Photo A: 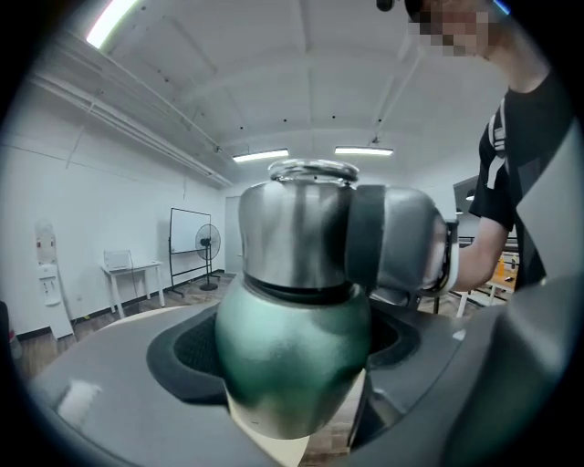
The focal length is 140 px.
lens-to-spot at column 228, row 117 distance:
2.24 m.
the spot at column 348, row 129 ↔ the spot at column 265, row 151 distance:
1.82 m.
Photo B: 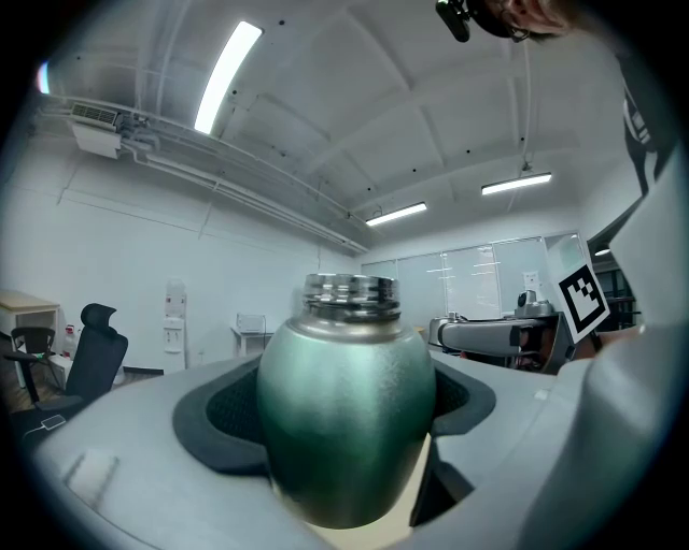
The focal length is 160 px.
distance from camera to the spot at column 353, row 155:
2.45 m.
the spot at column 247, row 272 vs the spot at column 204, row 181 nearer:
The spot at column 204, row 181.
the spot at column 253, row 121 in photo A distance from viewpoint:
2.48 m.
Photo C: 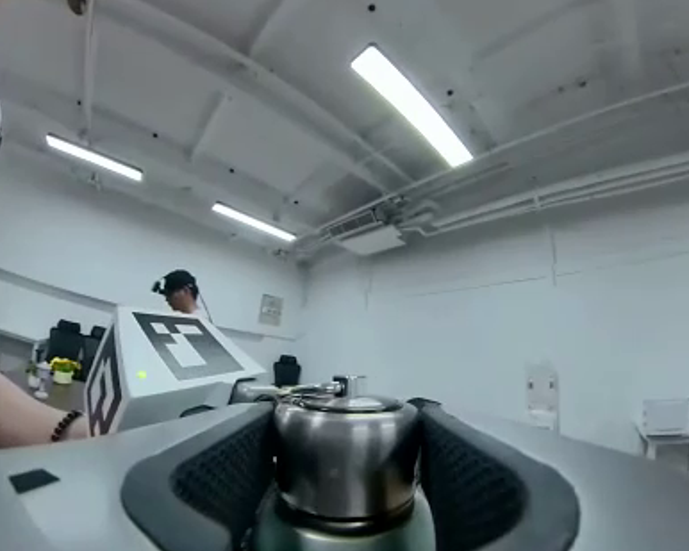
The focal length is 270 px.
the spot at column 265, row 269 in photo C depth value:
4.85 m.
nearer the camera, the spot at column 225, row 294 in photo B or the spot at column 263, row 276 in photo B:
The spot at column 225, row 294 in photo B.
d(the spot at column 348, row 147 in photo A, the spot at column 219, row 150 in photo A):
2.45 m.
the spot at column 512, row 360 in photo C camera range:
2.27 m.
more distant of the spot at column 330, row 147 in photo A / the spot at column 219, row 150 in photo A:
The spot at column 330, row 147 in photo A.
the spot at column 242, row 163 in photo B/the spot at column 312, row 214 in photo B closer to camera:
The spot at column 242, row 163 in photo B.
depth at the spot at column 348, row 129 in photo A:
2.43 m.
